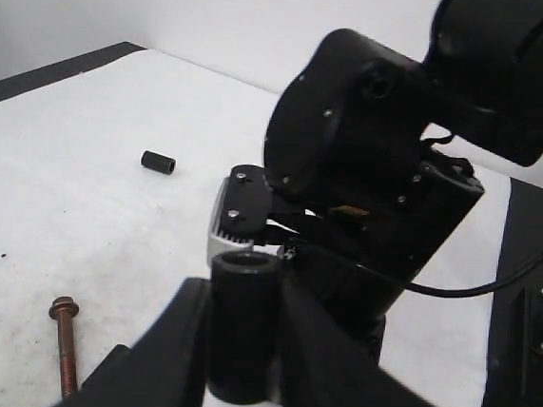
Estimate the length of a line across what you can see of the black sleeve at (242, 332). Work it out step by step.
Real size ≈ 3.5 cm
Endpoints: (237, 404), (248, 250)
Apparent size = √((248 - 237)² + (404 - 250)²) = 154 px
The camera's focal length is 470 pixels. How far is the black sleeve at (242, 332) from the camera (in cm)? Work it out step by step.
Depth = focal length × real size / apparent size = 470 × 3.5 / 154 = 10.7 cm
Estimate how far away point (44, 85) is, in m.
0.643
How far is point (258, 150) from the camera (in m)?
0.573
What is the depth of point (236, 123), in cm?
62.8
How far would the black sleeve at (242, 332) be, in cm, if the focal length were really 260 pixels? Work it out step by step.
Depth = focal length × real size / apparent size = 260 × 3.5 / 154 = 5.9 cm
